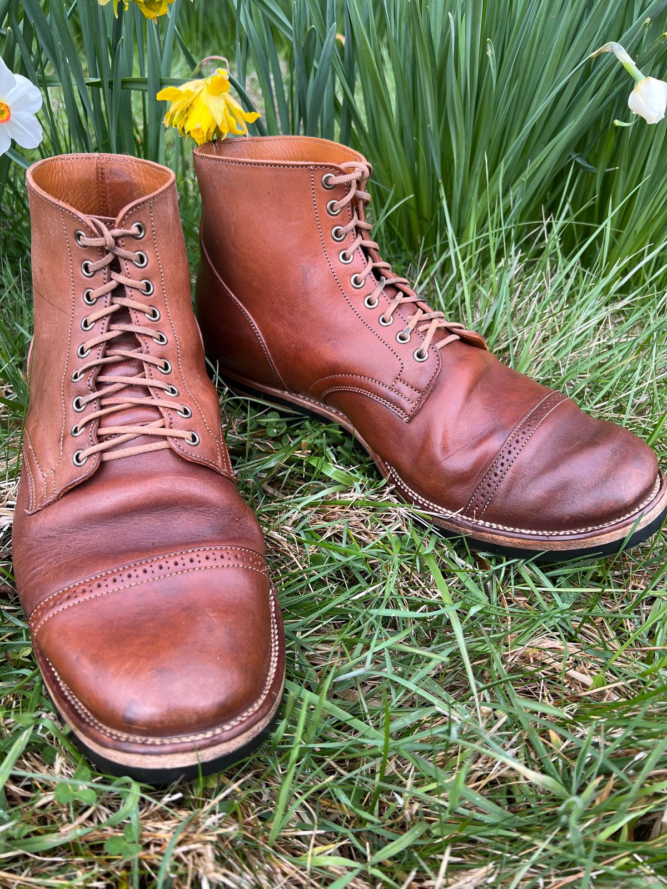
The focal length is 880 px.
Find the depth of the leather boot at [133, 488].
357 mm
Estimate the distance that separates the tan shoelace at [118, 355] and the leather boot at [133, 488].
65 mm
